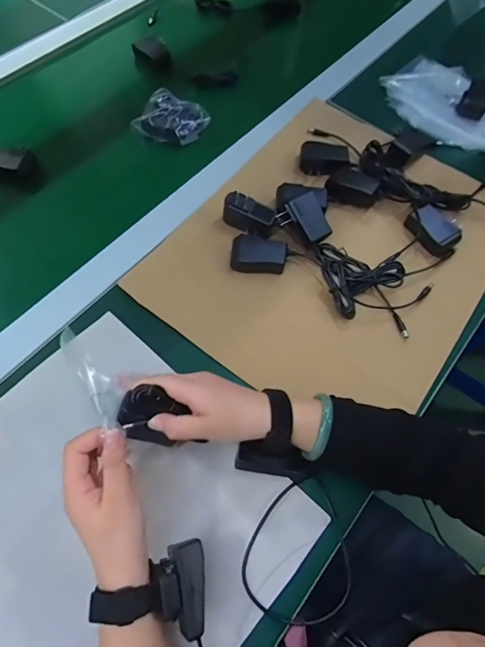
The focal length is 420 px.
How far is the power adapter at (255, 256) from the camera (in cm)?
56.3
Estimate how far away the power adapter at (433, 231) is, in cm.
59.3
